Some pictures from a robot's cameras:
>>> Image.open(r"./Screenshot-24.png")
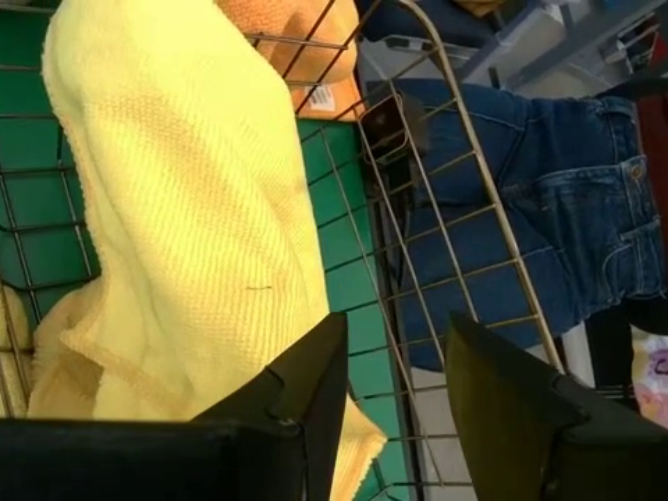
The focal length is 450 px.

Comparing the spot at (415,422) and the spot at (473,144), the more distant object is the spot at (415,422).
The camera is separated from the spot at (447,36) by 1077 millimetres.
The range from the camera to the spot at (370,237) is 342 millimetres.
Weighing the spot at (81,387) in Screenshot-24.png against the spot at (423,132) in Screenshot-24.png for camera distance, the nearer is the spot at (81,387) in Screenshot-24.png.
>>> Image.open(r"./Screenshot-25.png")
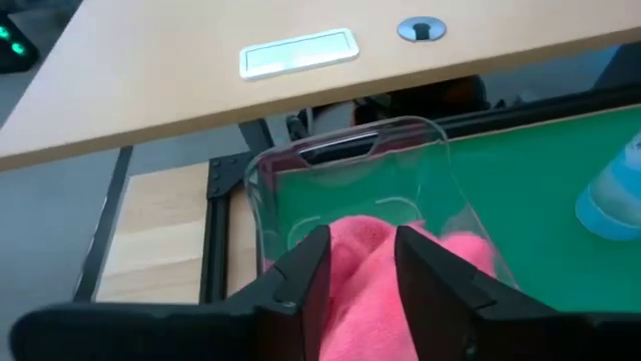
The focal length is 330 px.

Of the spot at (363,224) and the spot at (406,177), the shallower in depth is the spot at (363,224).
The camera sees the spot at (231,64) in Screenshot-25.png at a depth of 517 millimetres.
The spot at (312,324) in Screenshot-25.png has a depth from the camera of 72 millimetres.
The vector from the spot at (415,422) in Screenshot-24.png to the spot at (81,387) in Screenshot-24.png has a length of 217 millimetres.
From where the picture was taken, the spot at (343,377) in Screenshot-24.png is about 89 millimetres away.
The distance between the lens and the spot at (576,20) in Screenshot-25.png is 493 millimetres.
